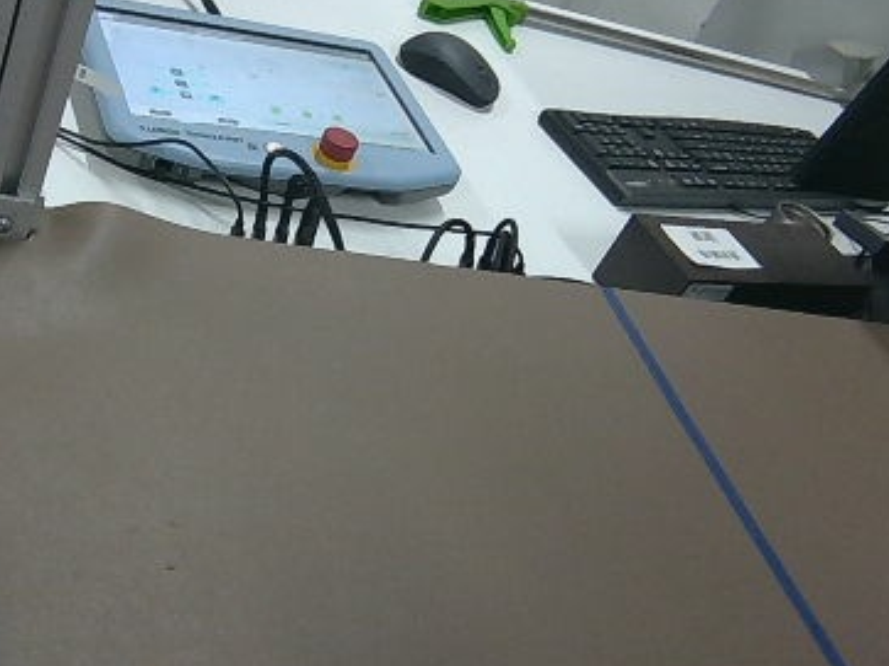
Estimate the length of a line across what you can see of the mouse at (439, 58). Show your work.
Physical size ≈ 10.5 cm
Opposite edges: (405, 40), (498, 89)
Size in pixels = sqrt((498 - 405)^2 + (89 - 40)^2) = 105 px
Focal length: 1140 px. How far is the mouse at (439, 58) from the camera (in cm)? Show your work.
Depth = focal length * physical size / size in pixels = 1140 * 10.5 / 105 = 114.0 cm
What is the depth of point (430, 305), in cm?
64.5
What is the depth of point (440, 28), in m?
1.246
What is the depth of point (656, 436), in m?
0.629
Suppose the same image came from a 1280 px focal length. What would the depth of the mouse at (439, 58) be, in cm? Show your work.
Depth = focal length * physical size / size in pixels = 1280 * 10.5 / 105 = 128.0 cm
